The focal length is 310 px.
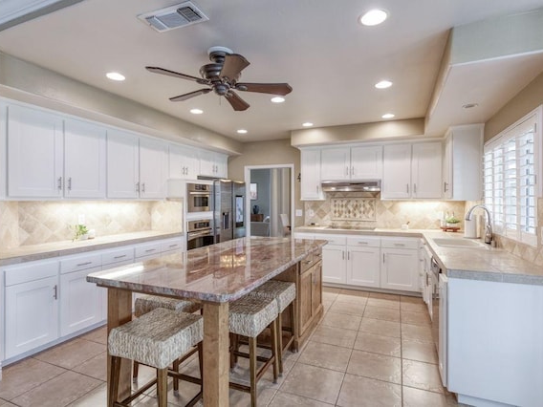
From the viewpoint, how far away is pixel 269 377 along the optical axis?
7.78ft

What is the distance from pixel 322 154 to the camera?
199 inches

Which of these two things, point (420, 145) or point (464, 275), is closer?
point (464, 275)

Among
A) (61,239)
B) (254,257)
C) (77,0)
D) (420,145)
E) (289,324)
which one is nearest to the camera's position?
(77,0)

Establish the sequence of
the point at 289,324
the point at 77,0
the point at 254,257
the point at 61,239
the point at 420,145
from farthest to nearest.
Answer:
1. the point at 420,145
2. the point at 61,239
3. the point at 289,324
4. the point at 254,257
5. the point at 77,0

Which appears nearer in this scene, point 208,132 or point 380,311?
point 380,311

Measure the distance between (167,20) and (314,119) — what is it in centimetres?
273

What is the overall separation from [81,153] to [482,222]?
453 centimetres

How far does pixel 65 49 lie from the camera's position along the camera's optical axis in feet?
7.69

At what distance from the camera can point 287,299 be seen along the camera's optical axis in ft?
8.12

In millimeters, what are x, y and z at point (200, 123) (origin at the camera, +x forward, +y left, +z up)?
(4556, 1044, 1170)

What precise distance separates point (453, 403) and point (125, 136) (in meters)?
4.10

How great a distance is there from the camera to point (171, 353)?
163 cm

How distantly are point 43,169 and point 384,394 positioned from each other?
3477 mm

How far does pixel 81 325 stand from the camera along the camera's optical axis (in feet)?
10.1

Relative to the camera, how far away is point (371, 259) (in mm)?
4489

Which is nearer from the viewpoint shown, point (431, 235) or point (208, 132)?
point (431, 235)

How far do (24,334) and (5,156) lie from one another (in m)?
1.53

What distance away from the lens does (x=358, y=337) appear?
3.06 m

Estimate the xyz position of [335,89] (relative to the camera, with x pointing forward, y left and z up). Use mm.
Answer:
(3180, -650, 1167)

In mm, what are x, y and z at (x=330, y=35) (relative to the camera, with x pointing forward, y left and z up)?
(2152, -407, 1160)

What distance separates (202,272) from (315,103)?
8.25ft

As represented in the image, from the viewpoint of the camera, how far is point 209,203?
198 inches
